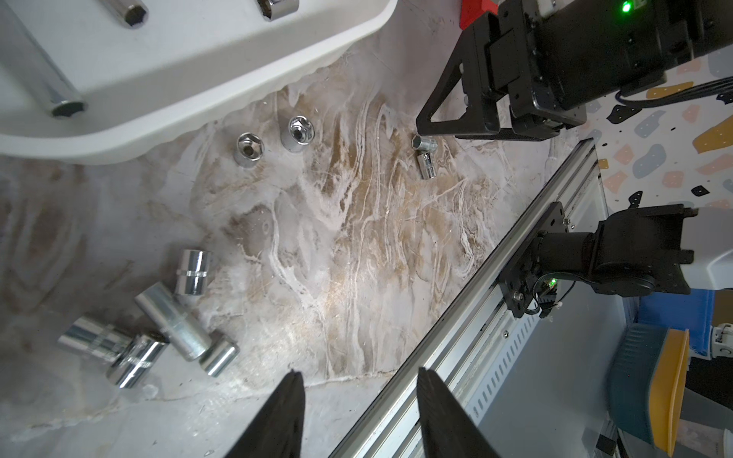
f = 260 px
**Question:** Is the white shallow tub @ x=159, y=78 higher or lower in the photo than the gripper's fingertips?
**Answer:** higher

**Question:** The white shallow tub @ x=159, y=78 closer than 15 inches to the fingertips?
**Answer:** yes

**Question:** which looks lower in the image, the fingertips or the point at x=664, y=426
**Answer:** the point at x=664, y=426

